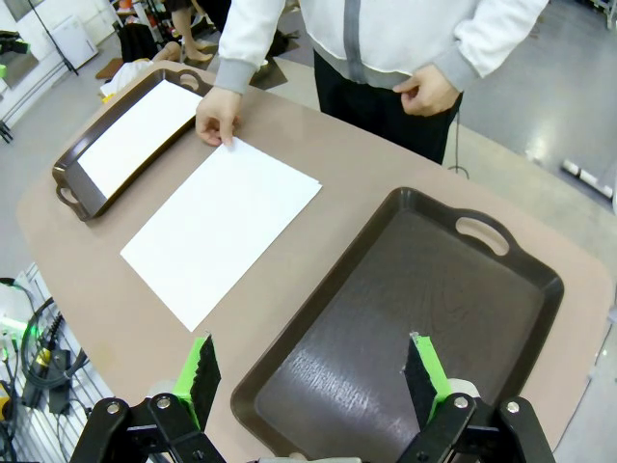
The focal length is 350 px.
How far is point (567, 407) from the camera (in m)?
0.334
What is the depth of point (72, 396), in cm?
56.0
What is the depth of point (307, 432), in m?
0.376
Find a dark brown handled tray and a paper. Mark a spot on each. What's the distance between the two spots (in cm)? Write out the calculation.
Dark brown handled tray: at (326, 394), depth ~ 39.5 cm
Paper: at (241, 198), depth ~ 55.3 cm
Offset across the image ~ 28.8 cm
Depth offset = 55.3 - 39.5 = 15.8 cm
Straight-line distance = sqrt(offset across the image**2 + depth offset**2) = sqrt(28.8**2 + 15.8**2) = 32.8 cm
